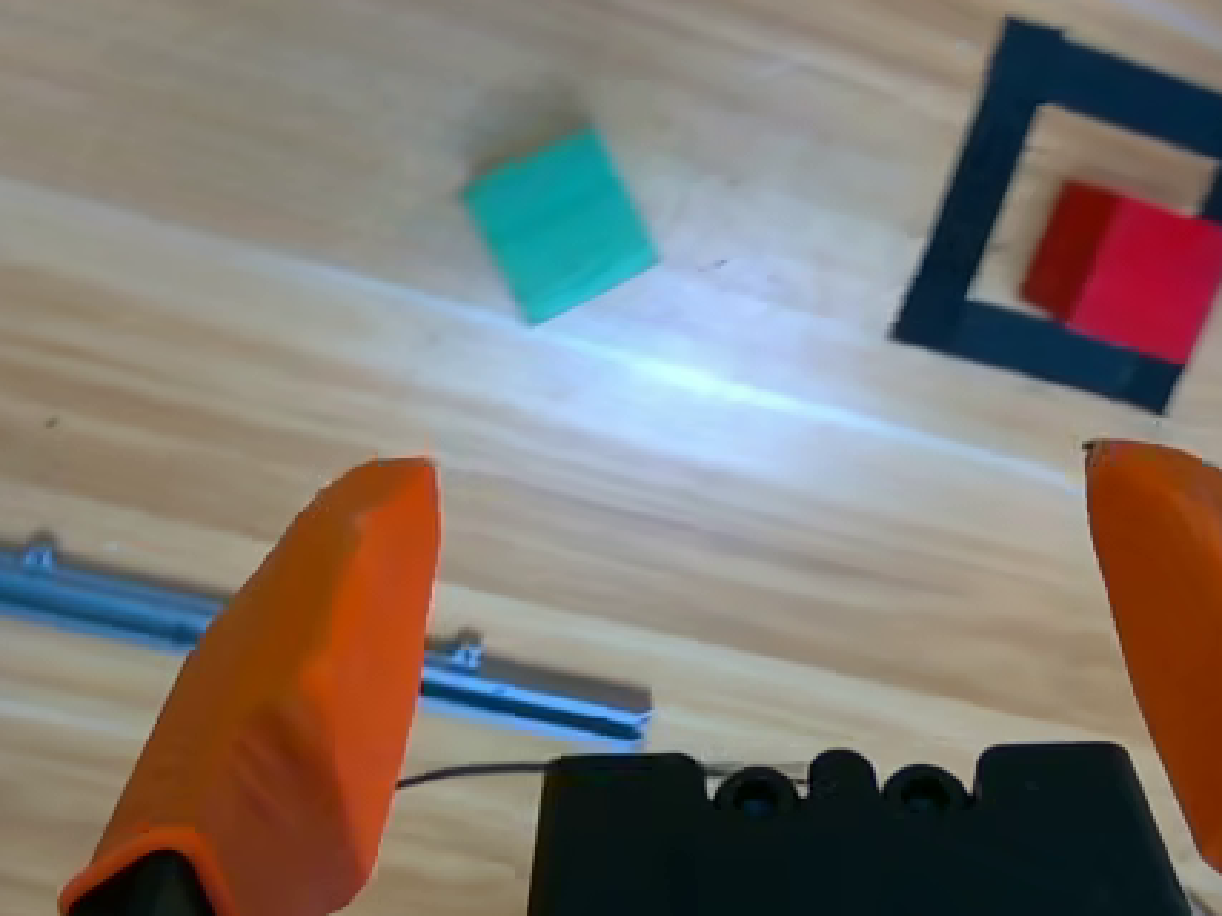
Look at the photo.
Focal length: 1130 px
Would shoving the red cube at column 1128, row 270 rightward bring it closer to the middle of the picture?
no
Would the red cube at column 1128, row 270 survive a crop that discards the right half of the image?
no
